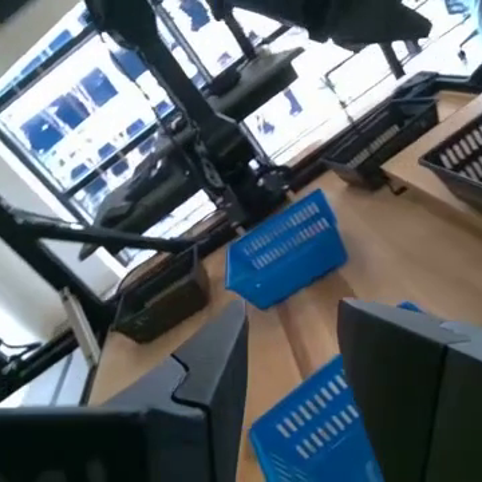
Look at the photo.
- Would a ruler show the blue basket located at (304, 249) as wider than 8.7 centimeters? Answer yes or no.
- yes
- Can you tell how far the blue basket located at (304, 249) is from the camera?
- 49.5 centimeters
